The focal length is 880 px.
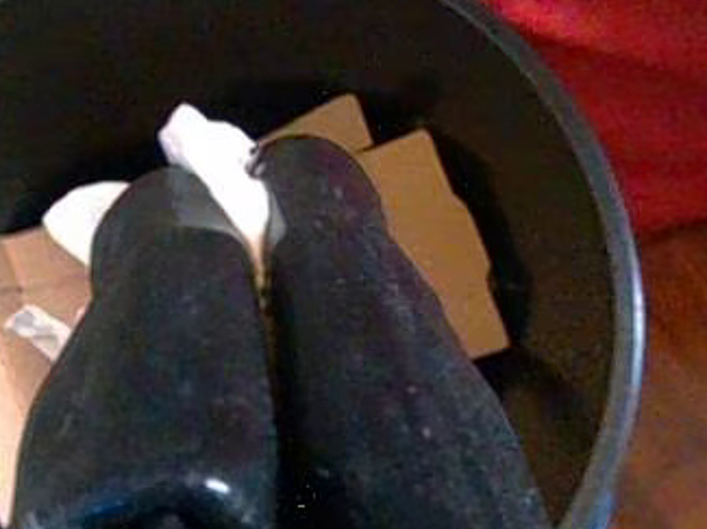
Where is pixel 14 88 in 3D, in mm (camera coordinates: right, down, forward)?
(-130, -68, 324)

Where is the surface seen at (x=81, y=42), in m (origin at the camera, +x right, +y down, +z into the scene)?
(-0.104, -0.085, 0.326)

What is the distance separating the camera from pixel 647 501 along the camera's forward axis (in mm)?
530

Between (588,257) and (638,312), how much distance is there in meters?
0.026

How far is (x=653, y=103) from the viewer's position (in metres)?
0.371

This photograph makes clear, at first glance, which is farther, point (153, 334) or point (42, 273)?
point (42, 273)

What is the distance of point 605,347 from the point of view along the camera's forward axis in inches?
11.39

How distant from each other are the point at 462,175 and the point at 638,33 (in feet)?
0.249

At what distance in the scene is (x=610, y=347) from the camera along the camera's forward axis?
286 millimetres

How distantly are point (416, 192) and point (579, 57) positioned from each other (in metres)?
0.076

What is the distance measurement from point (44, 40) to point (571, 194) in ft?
0.643

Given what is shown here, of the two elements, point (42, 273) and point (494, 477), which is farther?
point (42, 273)

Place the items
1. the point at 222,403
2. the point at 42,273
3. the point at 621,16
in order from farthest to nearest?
the point at 42,273
the point at 621,16
the point at 222,403

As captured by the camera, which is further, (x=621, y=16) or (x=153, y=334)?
(x=621, y=16)

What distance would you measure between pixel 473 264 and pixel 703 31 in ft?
0.373

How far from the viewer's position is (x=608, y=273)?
0.291 metres

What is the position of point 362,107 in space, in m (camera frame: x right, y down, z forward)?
(0.002, -0.062, 0.354)

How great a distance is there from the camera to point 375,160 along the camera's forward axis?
1.180 feet

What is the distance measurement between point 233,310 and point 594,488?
0.238 metres

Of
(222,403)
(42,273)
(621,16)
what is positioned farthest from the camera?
(42,273)

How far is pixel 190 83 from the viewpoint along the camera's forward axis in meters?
0.361

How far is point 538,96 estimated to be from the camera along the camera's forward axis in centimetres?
29.8

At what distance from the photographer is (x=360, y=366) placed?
0.200 feet
